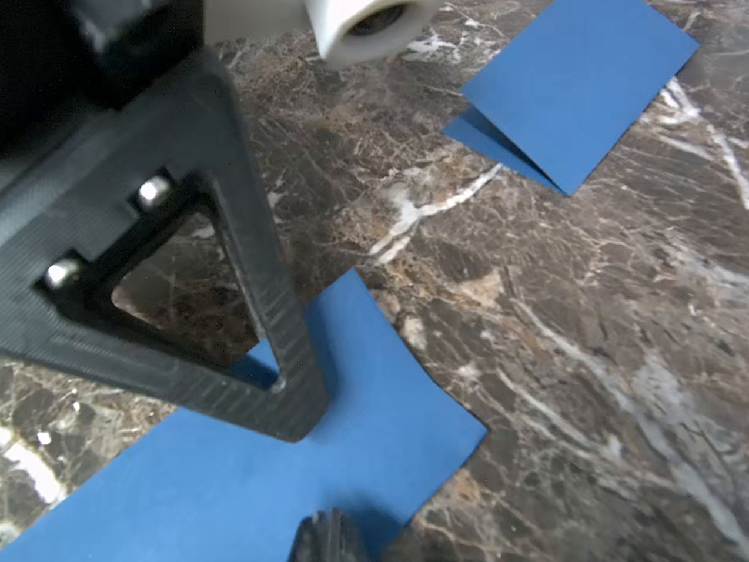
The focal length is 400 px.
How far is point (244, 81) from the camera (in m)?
0.220
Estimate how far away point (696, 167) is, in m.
0.155
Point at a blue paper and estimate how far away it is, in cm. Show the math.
Position in the image: (576, 78)
Edge pixels: (514, 39), (624, 133)
Apparent size = √((624 − 514)² + (133 − 39)²) = 145 px
Real size ≈ 5.9 cm
Distance from the camera = focal length × real size / apparent size = 400 × 5.9 / 145 = 16.3 cm
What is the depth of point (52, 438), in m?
0.123
